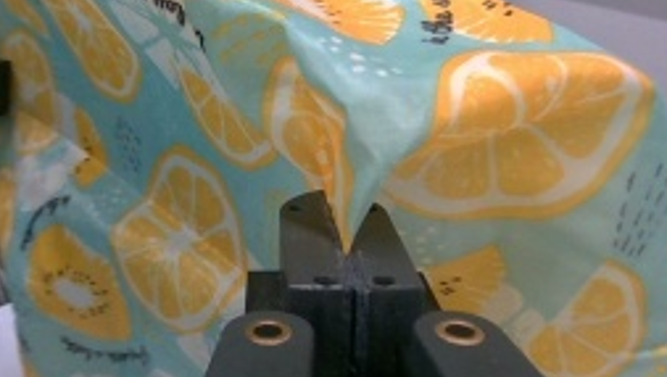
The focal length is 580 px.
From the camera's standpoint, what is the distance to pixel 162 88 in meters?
0.155

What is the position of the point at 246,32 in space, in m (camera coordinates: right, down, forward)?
(-0.018, -0.032, 0.116)

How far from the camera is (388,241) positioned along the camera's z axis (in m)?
0.091

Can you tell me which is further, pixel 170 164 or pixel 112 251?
pixel 112 251

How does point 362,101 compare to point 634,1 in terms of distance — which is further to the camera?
point 634,1

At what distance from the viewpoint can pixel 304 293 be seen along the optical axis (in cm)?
7.8

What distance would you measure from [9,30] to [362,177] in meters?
0.173

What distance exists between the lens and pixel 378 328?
79 mm

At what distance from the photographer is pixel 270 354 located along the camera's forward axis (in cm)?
6.4

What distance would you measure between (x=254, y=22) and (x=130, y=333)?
0.121 metres

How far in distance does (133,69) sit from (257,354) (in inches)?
4.81

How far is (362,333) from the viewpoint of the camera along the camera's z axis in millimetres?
79

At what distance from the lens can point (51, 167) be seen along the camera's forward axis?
0.667ft

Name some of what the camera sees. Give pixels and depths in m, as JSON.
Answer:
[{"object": "cloth", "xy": [249, 96], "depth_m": 0.122}]

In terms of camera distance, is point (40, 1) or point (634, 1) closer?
point (40, 1)

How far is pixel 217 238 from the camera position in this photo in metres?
0.154

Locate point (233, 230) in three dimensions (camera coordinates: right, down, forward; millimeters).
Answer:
(-26, 11, 146)
